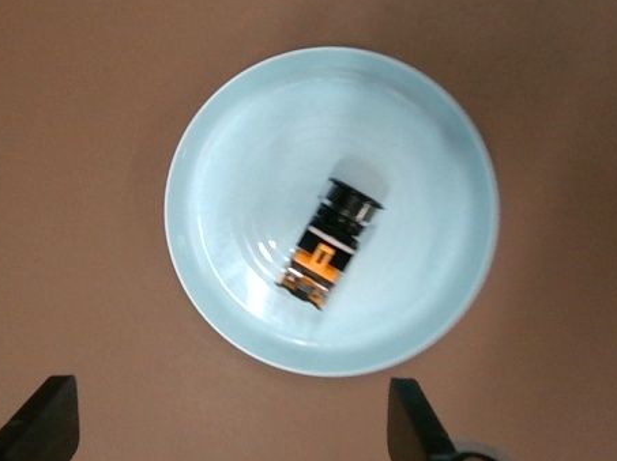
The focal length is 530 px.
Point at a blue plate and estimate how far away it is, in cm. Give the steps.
Location: (312, 114)
Edge pixels: (165, 212), (497, 212)
Apparent size = 497 − 165 = 332 px
Real size ≈ 18.8 cm
Depth = focal length × real size ÷ apparent size = 530 × 18.8 ÷ 332 = 30.0 cm
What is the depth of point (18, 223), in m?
0.339
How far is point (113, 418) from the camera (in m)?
0.343
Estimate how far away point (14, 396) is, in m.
0.350
